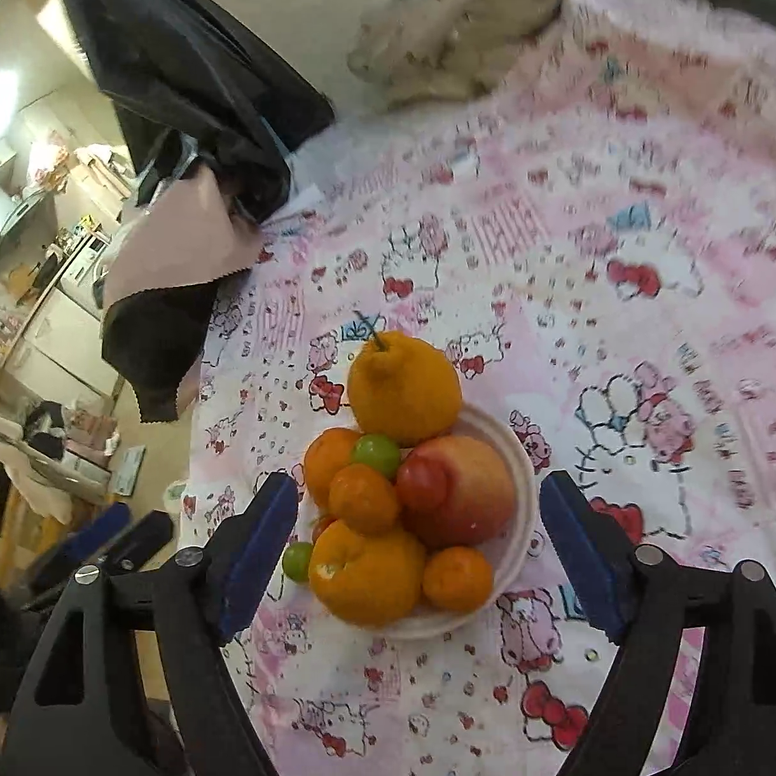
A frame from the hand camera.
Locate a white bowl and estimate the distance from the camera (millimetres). (x=523, y=505), 253 mm
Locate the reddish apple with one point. (x=466, y=493)
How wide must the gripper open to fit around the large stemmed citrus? around 84 mm
